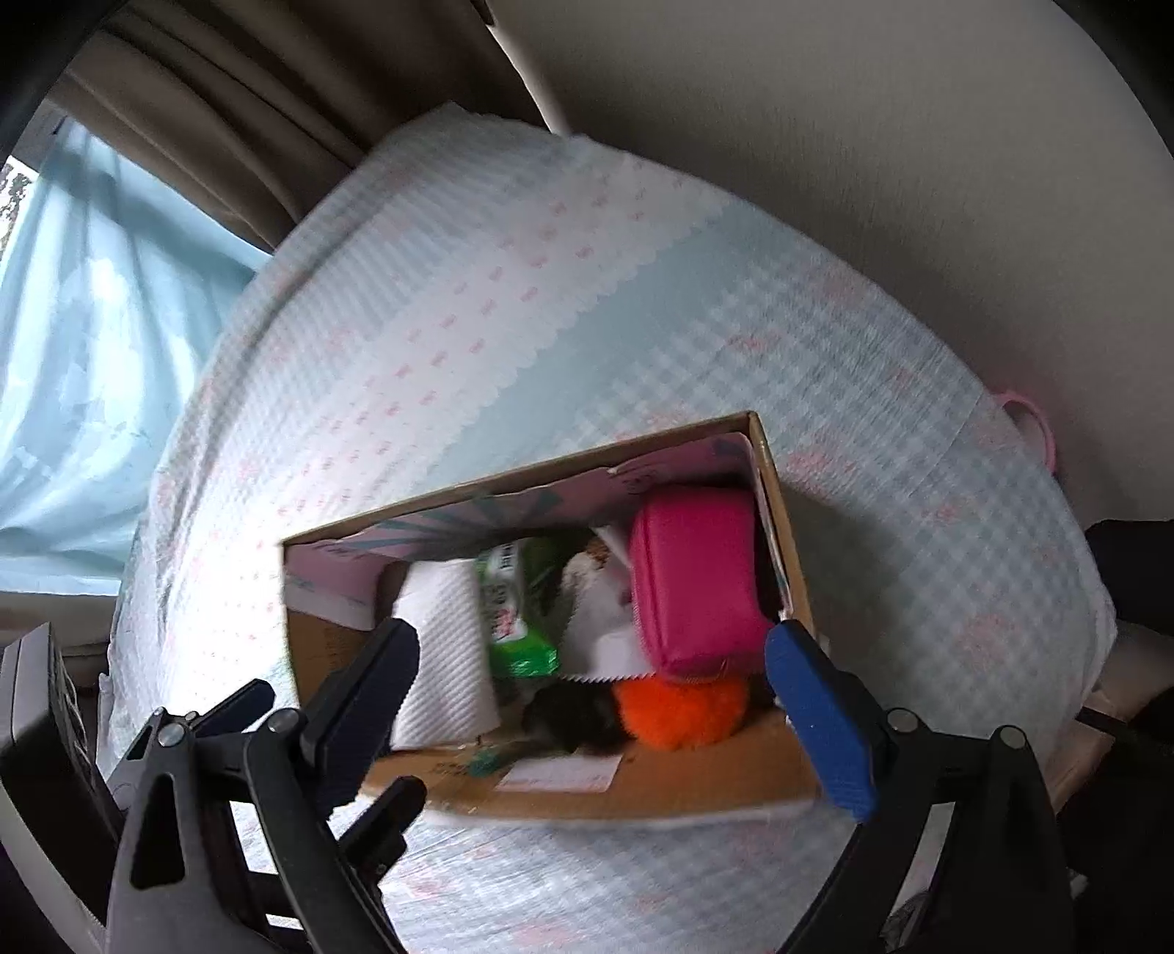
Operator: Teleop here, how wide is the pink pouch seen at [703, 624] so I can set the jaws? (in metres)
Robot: 0.054 metres
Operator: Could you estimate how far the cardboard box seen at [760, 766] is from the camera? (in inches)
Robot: 6.3 inches
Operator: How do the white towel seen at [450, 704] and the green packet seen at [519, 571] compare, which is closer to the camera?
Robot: The white towel
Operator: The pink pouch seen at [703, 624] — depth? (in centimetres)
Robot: 17.9 centimetres
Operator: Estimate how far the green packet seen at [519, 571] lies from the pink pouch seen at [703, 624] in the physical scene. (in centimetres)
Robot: 10.4 centimetres
